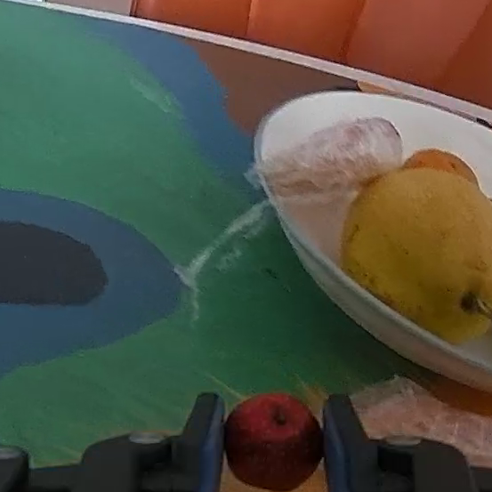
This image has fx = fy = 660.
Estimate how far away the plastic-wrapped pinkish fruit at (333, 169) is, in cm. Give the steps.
True size: about 2.3 cm
Endpoints: (318, 131), (343, 191)
Size in pixels = sqrt((343 - 318)^2 + (191 - 131)^2) = 65 px
Distance from the camera = focal length * true size / size in pixels = 660 * 2.3 / 65 = 23.4 cm
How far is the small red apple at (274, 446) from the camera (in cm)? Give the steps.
True size: about 2.1 cm
Endpoints: (274, 393), (274, 491)
Size in pixels = 491 - 393 = 98 px
Distance from the camera = focal length * true size / size in pixels = 660 * 2.1 / 98 = 14.1 cm
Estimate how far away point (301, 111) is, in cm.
30.1
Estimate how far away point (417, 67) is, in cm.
71.8
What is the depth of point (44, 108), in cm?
31.4
